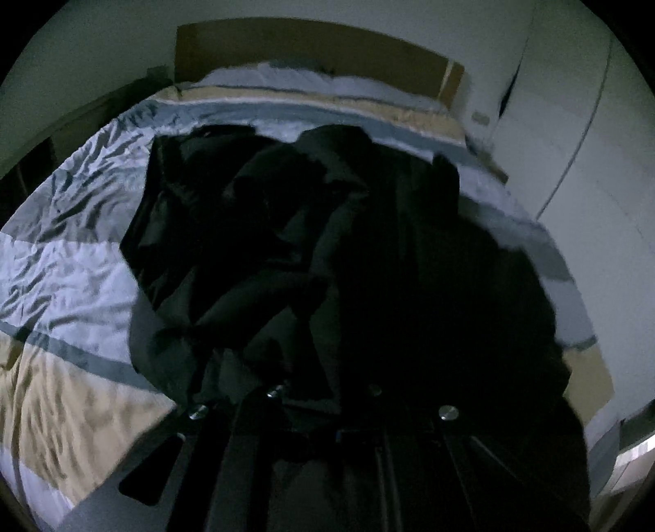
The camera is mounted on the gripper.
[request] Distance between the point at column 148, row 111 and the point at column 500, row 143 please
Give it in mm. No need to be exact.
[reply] My estimate is 2276 mm.
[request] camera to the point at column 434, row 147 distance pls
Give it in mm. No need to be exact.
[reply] The camera is 898 mm from the point at column 434, row 147.
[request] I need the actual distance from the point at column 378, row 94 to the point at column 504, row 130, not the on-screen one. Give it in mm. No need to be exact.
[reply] Around 1156 mm.
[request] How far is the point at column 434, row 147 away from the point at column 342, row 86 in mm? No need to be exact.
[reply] About 620 mm.
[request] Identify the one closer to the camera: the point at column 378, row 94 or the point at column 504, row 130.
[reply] The point at column 378, row 94, it seems.
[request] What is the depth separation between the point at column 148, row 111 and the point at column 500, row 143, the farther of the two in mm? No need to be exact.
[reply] 724 mm, approximately.
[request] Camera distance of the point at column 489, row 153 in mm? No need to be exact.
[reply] 1559 mm or so.
